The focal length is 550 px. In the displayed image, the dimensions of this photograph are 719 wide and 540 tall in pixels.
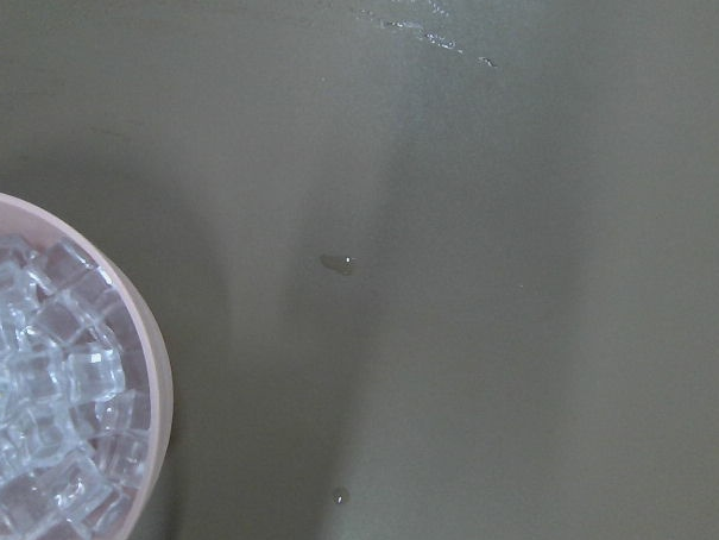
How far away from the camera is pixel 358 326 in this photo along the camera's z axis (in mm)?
326

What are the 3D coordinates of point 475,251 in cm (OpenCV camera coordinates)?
(7.0, -1.1, 32.9)

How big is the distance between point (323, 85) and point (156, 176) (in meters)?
0.118

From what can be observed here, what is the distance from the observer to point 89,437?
268 millimetres

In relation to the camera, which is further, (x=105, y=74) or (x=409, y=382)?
(x=105, y=74)

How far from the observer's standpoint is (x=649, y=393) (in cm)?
31.8

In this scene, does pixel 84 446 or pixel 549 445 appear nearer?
pixel 84 446

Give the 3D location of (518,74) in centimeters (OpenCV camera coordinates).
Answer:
(9.8, -12.1, 34.2)

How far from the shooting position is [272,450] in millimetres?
319

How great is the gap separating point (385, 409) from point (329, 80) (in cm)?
20.4

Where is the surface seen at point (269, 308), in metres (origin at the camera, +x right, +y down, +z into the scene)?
(-0.054, 0.023, 0.328)

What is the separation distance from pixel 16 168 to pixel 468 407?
1.030 feet

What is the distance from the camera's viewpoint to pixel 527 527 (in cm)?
31.1

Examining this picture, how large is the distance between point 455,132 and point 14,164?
0.275 meters

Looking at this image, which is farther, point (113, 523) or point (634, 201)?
point (634, 201)

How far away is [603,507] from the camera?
311 millimetres

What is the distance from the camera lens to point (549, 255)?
32.8 cm

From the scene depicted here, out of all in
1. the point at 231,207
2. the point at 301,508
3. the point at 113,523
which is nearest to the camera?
the point at 113,523

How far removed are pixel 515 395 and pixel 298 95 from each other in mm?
223

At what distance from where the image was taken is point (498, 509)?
31.2 cm

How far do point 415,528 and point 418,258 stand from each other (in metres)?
0.155

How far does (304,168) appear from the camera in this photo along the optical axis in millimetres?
337

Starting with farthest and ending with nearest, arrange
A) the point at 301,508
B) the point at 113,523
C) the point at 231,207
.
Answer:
the point at 231,207 > the point at 301,508 > the point at 113,523
